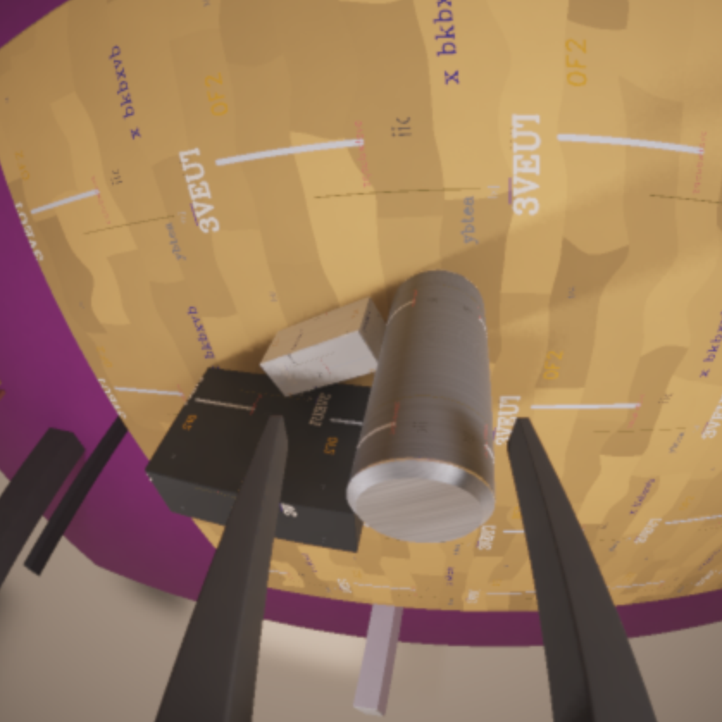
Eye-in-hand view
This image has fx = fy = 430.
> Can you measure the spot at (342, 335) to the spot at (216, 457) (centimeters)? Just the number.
10.8
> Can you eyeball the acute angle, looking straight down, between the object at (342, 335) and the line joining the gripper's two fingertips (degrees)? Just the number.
29
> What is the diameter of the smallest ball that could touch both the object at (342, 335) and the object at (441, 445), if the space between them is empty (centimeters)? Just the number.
0.7
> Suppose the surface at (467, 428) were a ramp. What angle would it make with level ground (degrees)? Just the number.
90
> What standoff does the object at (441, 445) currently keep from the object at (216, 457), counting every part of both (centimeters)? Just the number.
4.8
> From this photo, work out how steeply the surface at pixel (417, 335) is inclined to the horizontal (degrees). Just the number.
90
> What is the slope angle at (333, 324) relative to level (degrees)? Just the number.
90
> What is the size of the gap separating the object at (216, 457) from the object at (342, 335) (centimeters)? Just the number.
1.5
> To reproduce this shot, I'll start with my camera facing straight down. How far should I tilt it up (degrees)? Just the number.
41
